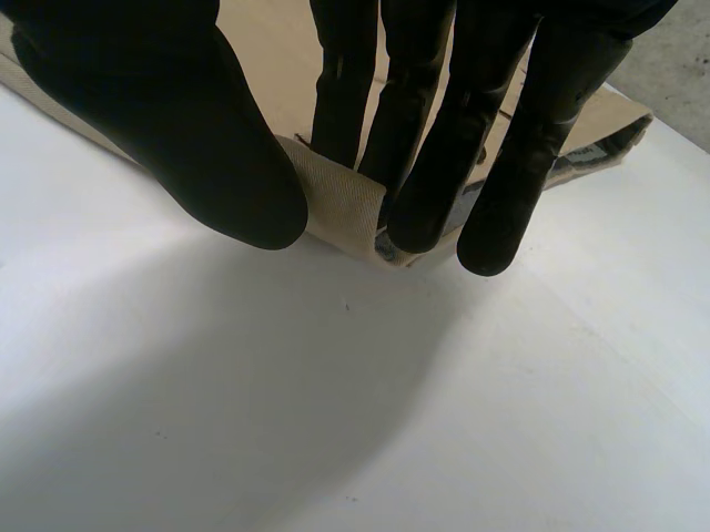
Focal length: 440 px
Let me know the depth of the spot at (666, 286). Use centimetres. ~24.9 cm.
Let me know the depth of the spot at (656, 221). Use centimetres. ~31.2 cm.
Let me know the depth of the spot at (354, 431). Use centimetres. ~12.0 cm.
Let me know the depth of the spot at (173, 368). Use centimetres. ~11.4 cm.
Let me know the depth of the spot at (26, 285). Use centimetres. ~11.3 cm.
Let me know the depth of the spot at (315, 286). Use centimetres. ~14.7 cm.
